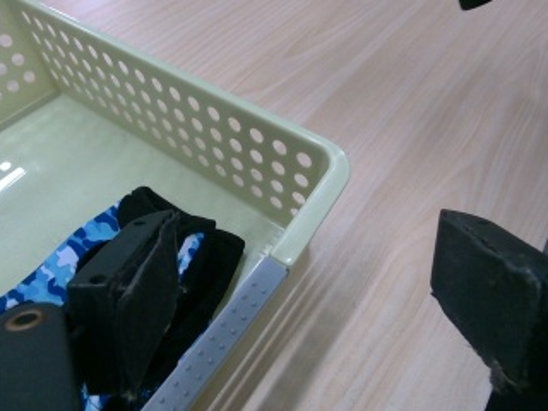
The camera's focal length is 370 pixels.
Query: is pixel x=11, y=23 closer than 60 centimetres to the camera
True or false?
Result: True
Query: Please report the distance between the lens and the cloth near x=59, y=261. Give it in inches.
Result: 7.9 inches
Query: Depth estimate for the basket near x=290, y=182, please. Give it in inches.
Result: 8.0 inches
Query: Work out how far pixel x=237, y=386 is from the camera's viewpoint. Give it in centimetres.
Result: 18.7 centimetres
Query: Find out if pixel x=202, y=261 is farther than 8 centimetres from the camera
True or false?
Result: True
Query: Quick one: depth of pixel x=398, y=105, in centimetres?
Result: 32.5 centimetres
